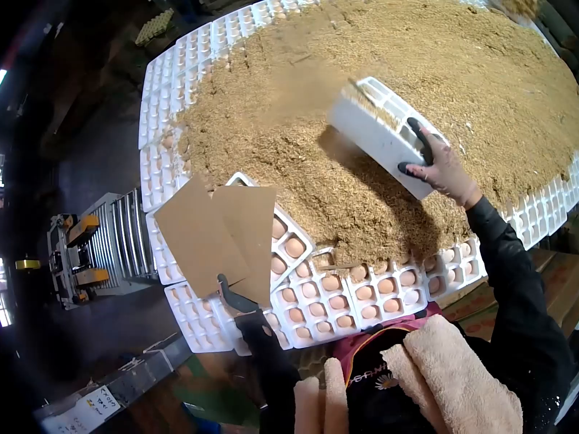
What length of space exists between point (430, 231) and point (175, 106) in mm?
872

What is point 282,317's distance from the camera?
1.775ft

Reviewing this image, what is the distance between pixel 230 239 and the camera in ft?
1.439

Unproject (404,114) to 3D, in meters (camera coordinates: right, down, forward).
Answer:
(0.232, -0.209, 0.373)

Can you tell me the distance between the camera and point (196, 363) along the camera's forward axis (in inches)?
26.07

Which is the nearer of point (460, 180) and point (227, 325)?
point (460, 180)

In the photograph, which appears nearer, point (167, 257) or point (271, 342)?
point (271, 342)

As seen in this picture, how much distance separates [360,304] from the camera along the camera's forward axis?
50.6 centimetres

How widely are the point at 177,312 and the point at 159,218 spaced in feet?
1.136

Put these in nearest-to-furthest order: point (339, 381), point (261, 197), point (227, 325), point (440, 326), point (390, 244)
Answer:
1. point (440, 326)
2. point (339, 381)
3. point (261, 197)
4. point (390, 244)
5. point (227, 325)

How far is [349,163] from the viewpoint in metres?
0.464

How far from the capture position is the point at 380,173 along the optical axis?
0.456 metres

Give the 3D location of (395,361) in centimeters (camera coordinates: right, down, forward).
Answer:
(11.4, 16.2, 18.6)

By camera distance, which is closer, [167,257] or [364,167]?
[364,167]

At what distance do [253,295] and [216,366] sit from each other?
48.1 cm

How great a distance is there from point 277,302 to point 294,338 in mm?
118

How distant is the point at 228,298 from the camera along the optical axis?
448 millimetres

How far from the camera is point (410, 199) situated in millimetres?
437

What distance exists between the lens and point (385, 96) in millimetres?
388

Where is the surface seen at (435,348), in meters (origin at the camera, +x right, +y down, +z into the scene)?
(0.145, 0.137, 0.159)

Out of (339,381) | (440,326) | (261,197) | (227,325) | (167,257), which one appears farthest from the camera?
(167,257)

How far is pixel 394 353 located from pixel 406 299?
342 millimetres

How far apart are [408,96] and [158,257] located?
0.907m
